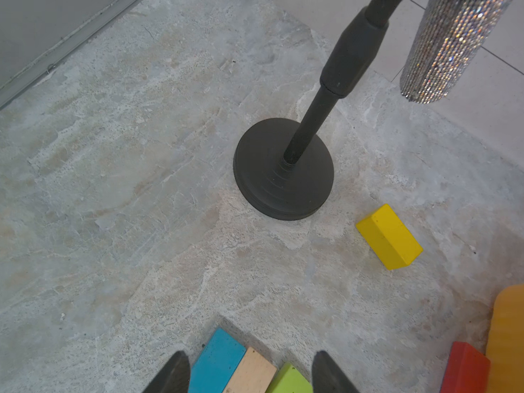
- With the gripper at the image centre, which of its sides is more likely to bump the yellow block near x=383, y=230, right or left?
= right
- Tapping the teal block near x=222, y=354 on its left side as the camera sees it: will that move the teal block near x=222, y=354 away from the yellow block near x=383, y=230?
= no
